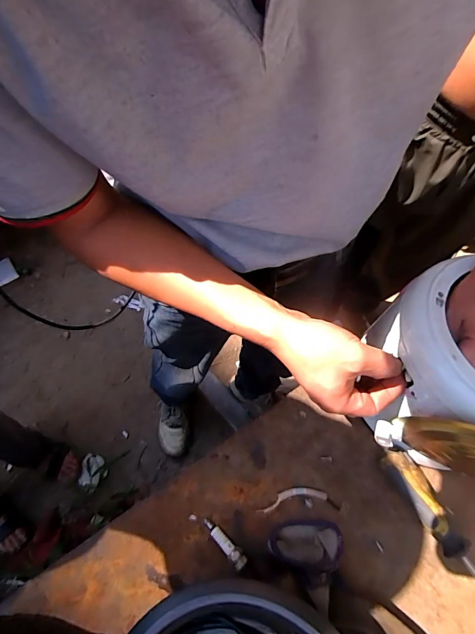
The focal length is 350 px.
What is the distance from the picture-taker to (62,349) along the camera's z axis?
1.33m

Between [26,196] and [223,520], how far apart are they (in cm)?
34.9

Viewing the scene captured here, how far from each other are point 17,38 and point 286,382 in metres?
1.18

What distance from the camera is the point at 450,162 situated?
0.63 metres

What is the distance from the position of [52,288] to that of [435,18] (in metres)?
1.54

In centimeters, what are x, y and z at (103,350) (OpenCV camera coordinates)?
(-52.7, 13.2, 133.6)

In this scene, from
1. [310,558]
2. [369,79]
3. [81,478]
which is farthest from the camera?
[81,478]

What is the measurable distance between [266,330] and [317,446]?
177 millimetres

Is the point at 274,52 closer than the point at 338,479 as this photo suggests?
Yes

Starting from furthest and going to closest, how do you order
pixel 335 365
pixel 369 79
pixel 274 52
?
pixel 335 365 > pixel 369 79 > pixel 274 52

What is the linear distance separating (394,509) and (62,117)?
457 mm

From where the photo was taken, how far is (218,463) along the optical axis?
38.3 centimetres

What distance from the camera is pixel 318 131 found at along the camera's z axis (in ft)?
0.83

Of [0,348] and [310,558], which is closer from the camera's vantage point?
[310,558]

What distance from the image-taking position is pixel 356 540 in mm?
363

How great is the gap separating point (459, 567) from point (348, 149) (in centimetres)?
40.5

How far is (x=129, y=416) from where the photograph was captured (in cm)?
122.7

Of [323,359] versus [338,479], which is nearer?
[323,359]

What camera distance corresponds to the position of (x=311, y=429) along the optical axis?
16.23 inches

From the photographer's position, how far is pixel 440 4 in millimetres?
216

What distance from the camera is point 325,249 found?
1.235ft

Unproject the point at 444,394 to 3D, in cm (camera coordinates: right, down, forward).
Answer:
(17.0, 6.4, 30.3)

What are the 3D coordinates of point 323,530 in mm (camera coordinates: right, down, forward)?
(84, 214, 359)
